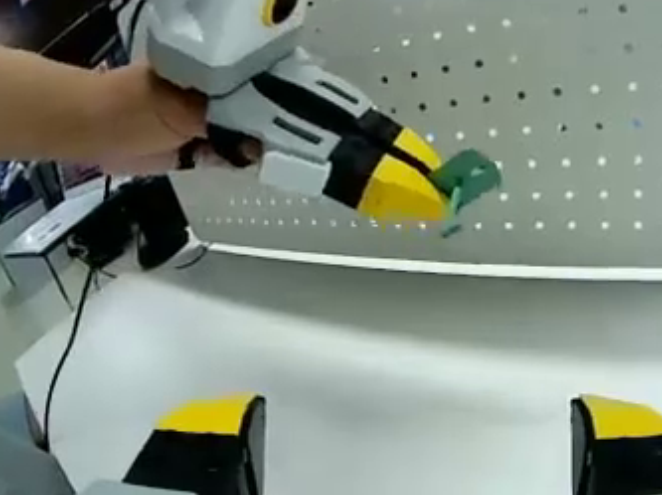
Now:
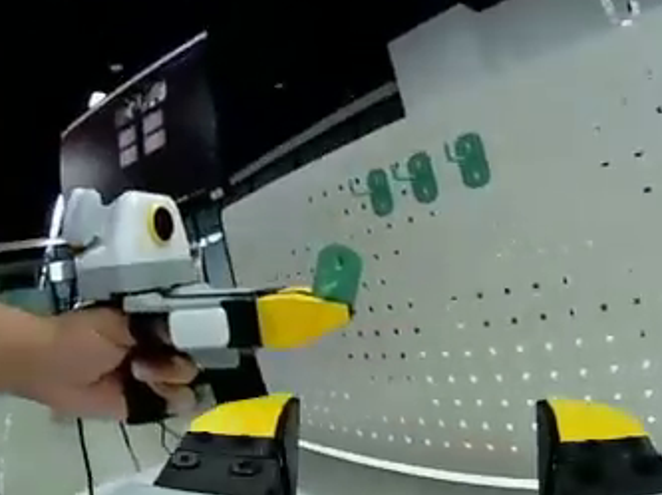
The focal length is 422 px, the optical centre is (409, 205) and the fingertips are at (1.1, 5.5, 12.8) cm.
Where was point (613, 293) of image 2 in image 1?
[554, 79]
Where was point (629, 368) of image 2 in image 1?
[577, 165]
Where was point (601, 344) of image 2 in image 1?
[546, 135]
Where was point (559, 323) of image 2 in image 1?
[503, 107]
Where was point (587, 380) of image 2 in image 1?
[535, 173]
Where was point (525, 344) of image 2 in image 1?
[466, 130]
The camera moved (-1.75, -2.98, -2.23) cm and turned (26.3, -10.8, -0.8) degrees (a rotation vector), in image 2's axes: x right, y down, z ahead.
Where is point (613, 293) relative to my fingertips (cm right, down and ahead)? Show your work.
In image 1: (554, 79)
Lens distortion: too large to triangulate
Depth by eye ≈ 28.2 cm
Right of the camera ≈ 15.1 cm
Down from the camera ≈ 6.5 cm
From the fingertips = (right, down, depth) − fingertips = (15.1, 6.5, 28.2) − (1.1, 5.5, 12.8) = (14.0, 1.0, 15.4) cm
Between the fingers? no
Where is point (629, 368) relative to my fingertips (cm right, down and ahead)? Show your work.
In image 1: (577, 165)
Lens distortion: too large to triangulate
Depth by eye ≈ 27.5 cm
Right of the camera ≈ 16.9 cm
Down from the camera ≈ 12.6 cm
From the fingertips = (right, down, depth) − fingertips = (16.9, 12.6, 27.5) − (1.1, 5.5, 12.8) = (15.8, 7.1, 14.7) cm
Between the fingers? no
